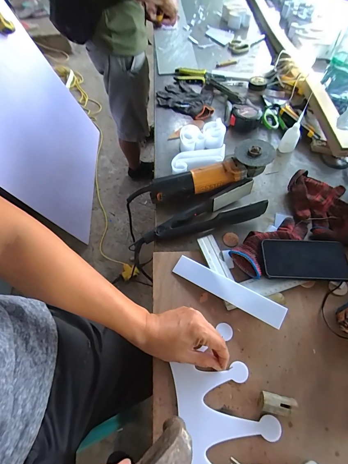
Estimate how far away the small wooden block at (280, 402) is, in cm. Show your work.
Edge pixels: (258, 398), (297, 408)
Actual span: about 6.0 cm
Apparent span = sqrt((297 - 258)^2 + (408 - 398)^2) = 40 px
Focal length: about 260 px
Depth = focal length * actual span / apparent span = 260 * 6.0 / 40 = 39.0 cm
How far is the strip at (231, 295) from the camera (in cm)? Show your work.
Edge pixels: (176, 263), (284, 319)
Actual span: about 22.2 cm
Apparent span = sqrt((284 - 176)^2 + (319 - 263)^2) = 122 px
Depth = focal length * actual span / apparent span = 260 * 22.2 / 122 = 47.3 cm
